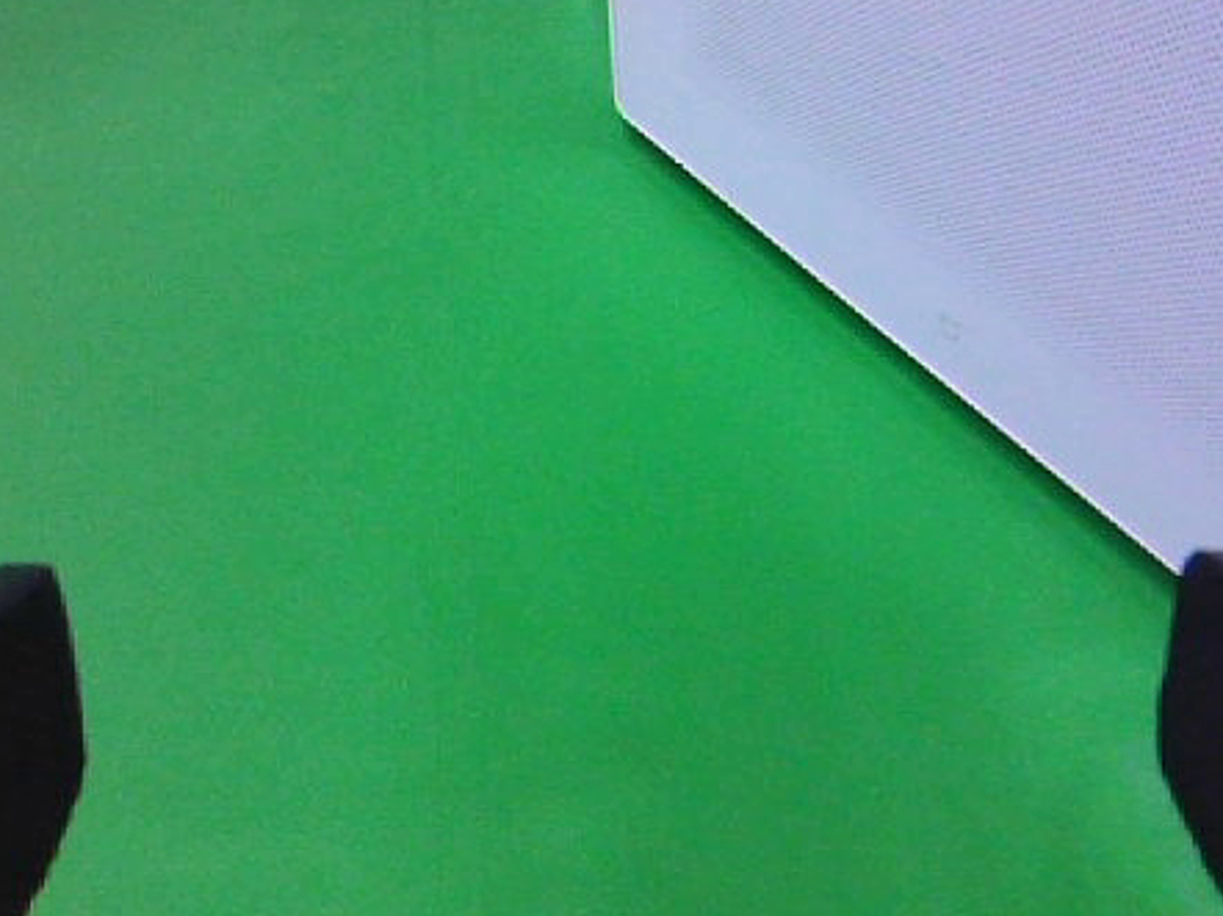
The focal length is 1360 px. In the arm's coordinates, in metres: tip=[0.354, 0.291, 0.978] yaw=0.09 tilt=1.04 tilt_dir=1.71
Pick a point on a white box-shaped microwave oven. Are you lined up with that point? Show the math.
White box-shaped microwave oven: at (1083, 23)
Spot straight below the gripper: below the picture
Offset right in the picture ≈ 0.104 m
Offset up in the picture ≈ 0.204 m
Picture right, in the arm's axes = (cos(yaw), sin(yaw)) = (cos(0.09), sin(0.09)) = (0.996, 0.090)
Picture up, in the arm's axes = (-sin(yaw), cos(yaw)) = (-0.090, 0.996)
Move = offset right × picture right + offset up × picture up = 0.104 × (0.996, 0.090) + 0.204 × (-0.090, 0.996) = (0.085, 0.213) m
Target = tip + move = (0.354, 0.291) + (0.085, 0.213) = (0.439, 0.504) m
Length of the move = √(0.085² + 0.213²) = 0.229 m
Lined up (within 0.02 m)? 0.229 ≥ 0.02, so no
